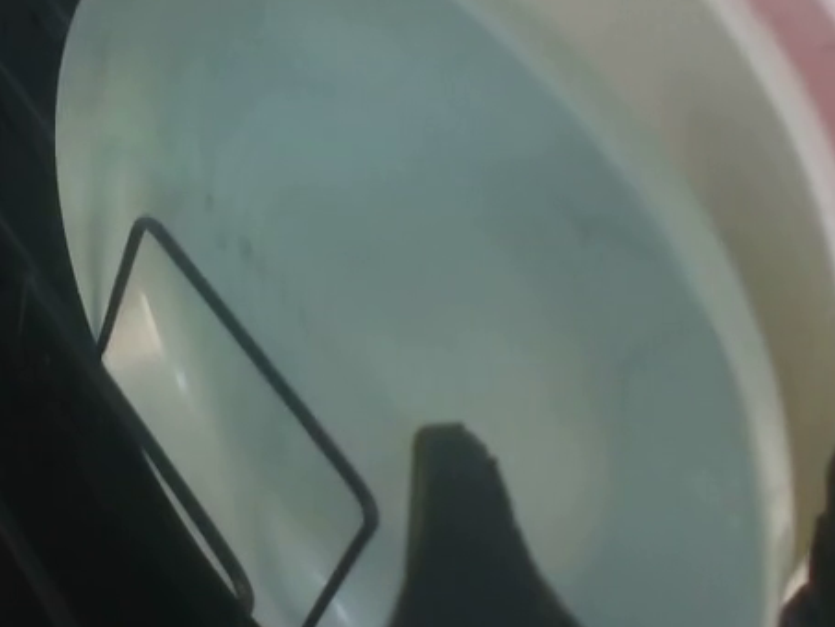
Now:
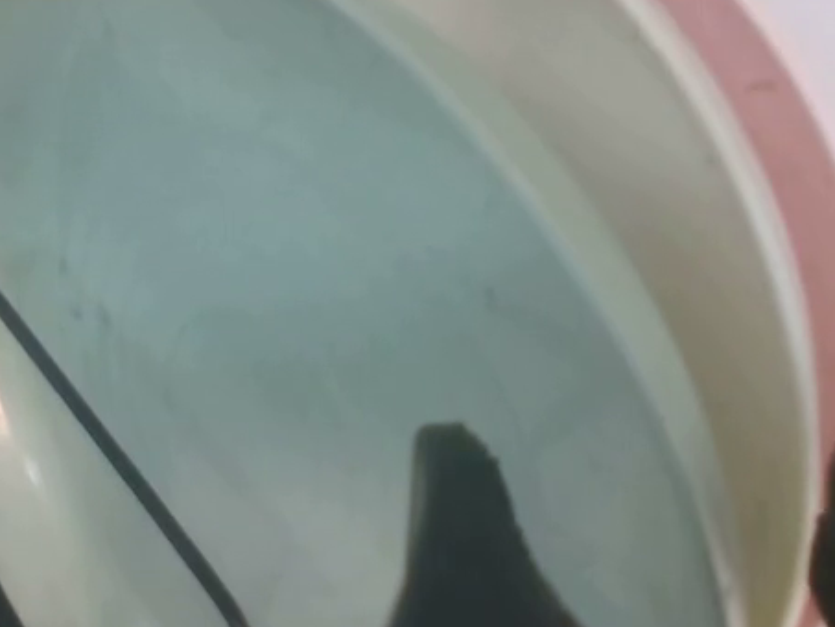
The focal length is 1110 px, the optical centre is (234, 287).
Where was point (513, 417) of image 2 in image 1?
[607, 330]
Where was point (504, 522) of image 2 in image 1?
on the gripper
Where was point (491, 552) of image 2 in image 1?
on the gripper
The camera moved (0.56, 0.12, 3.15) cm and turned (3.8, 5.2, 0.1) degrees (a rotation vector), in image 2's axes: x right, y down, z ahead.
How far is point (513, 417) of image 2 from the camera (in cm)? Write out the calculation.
Same point in image 1: (607, 330)
Lens distortion: small
With the camera's turn undone = (607, 330) rotated by (-3.8, -5.2, -0.1) degrees = (499, 401)
Parallax in y = 401 - 417 = -16 px
Pixels from centre = 401 - 287 = 114 px
Depth = (focal length * move down - pixels from centre * move ahead) / parallax = (1110 * 0.12 - 114 * 3.15) / (-16) = (133.2 - 359.1) / (-16) = -225.9 / (-16) = 14.1 cm
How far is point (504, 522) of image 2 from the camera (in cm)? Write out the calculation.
Same point in image 1: it moves with the camera, so can't triangulate
Estimated depth ≈ 9.1 cm
